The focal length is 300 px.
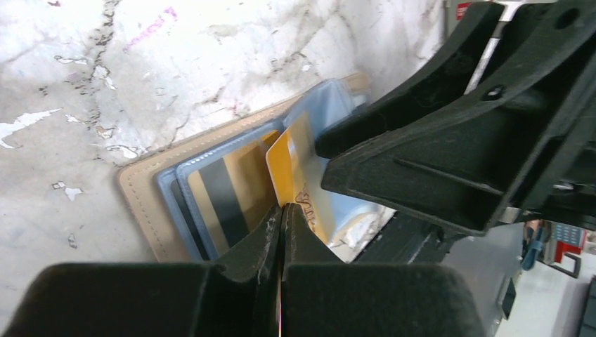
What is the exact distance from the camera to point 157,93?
121 millimetres

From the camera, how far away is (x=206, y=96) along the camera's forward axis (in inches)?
5.34

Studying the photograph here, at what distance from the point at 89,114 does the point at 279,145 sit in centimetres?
7.8

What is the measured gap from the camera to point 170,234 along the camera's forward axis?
13.3 centimetres

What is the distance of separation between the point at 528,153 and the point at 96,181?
17.1cm

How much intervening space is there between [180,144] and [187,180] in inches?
0.67

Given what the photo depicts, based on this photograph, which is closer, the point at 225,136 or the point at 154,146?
the point at 154,146

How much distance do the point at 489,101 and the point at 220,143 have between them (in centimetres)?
11.6

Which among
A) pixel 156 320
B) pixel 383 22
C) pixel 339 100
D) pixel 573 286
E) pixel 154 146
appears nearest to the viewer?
pixel 156 320

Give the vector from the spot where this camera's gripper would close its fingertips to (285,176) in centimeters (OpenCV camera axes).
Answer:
(0.0, -1.7, 0.3)

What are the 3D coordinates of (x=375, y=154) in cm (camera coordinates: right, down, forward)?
(3.5, -0.8, 14.1)

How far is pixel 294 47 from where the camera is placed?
0.541 feet

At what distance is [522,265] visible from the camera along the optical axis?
752 millimetres

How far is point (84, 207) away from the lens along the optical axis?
0.11 m

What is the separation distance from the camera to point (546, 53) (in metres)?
0.11

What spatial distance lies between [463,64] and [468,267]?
0.39 meters

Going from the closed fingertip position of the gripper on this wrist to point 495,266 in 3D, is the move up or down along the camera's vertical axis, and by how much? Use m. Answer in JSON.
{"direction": "down", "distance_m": 0.162}

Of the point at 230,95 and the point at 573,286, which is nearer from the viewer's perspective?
the point at 230,95

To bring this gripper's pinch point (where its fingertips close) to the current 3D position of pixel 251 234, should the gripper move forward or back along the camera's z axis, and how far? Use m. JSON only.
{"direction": "back", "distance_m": 0.049}

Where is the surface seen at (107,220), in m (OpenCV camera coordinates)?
(-0.075, 0.019, 0.117)

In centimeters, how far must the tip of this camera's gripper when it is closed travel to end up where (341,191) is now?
2.9

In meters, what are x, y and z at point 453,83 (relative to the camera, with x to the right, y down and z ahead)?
(0.084, -0.049, 0.167)

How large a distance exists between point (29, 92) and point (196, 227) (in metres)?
0.07

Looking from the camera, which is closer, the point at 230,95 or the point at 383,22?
the point at 230,95

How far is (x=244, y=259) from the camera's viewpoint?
80 mm

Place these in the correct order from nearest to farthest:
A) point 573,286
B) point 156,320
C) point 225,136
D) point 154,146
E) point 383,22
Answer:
point 156,320 → point 154,146 → point 225,136 → point 383,22 → point 573,286

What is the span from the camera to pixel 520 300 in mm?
2232
